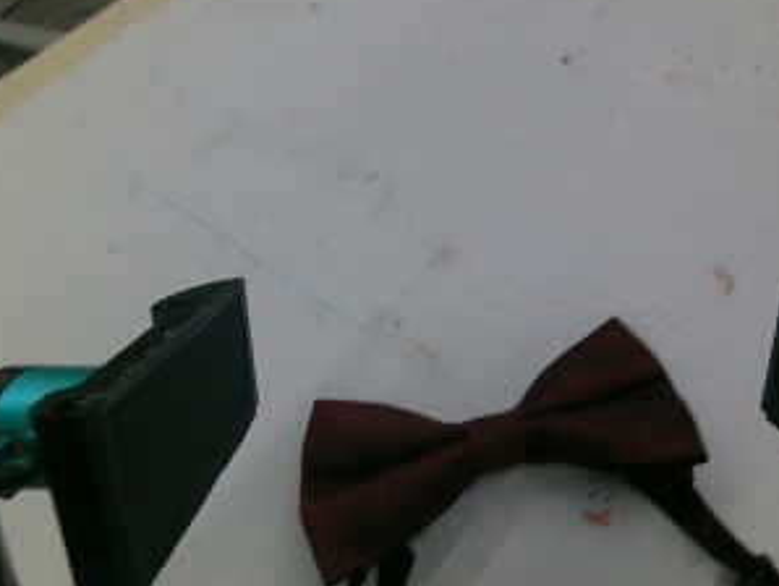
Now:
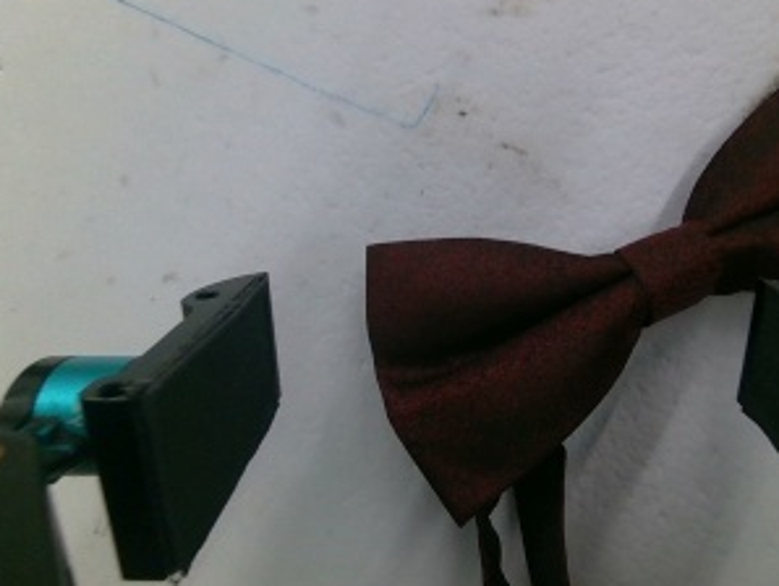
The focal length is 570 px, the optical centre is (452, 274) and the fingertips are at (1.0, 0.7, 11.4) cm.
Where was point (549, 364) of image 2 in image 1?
[405, 489]
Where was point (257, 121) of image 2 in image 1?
[267, 310]
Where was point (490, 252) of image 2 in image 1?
[387, 413]
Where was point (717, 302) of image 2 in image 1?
[535, 469]
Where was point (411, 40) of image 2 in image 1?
[376, 274]
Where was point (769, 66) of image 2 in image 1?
[595, 321]
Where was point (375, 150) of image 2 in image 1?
[338, 340]
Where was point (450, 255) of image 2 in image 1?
[363, 412]
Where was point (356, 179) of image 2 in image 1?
[322, 357]
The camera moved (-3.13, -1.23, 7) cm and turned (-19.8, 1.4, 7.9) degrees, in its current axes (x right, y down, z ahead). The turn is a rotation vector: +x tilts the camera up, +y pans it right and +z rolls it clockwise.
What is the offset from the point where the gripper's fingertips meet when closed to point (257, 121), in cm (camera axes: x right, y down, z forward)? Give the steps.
In image 1: (267, 310)
Lens distortion: small
Without the rotation = (267, 310) rotated by (19.8, -1.4, -7.9) degrees = (238, 137)
Shift in x = 238 - 257 = -19 px
Pixels from centre = 238 - 452 = -214 px
Depth = (focal length * move right - pixels from centre * move ahead) / shift = (570 * (-3.13) - (-214) * 7) / (-19) = (-1784.1 - (-1498)) / (-19) = -286.1 / (-19) = 15.1 cm
Right of the camera = (x - centre x) * depth / focal length = (257 - 452) * 15.1 / 570 = -5.2 cm
Down from the camera = (y - centre y) * depth / focal length = (121 - 274) * 15.1 / 570 = -4.1 cm
From the fingertips = (right, down, depth) - fingertips = (-5.2, -4.1, 15.1) - (1.0, 0.7, 11.4) = (-6.2, -4.8, 3.7) cm
Would closing now pinch that exact spot? no
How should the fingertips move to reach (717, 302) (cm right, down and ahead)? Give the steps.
In image 1: (535, 469)
Lens distortion: small
Without the rotation = (535, 469) rotated by (19.8, -1.4, -7.9) degrees = (528, 254)
Shift in x = 528 - 717 = -189 px
Pixels from centre = 528 - 452 = 76 px
Depth = (focal length * move right - pixels from centre * move ahead) / shift = (570 * (-3.13) - 76 * 7) / (-189) = (-1784.1 - 532) / (-189) = -2316.1 / (-189) = 12.3 cm
Right of the camera = (x - centre x) * depth / focal length = (717 - 452) * 12.3 / 570 = 5.7 cm
Down from the camera = (y - centre y) * depth / focal length = (302 - 274) * 12.3 / 570 = 0.6 cm
From the fingertips = (right, down, depth) - fingertips = (5.7, 0.6, 12.3) - (1.0, 0.7, 11.4) = (4.7, -0.1, 0.9) cm
Would closing now pinch that exact spot? maybe
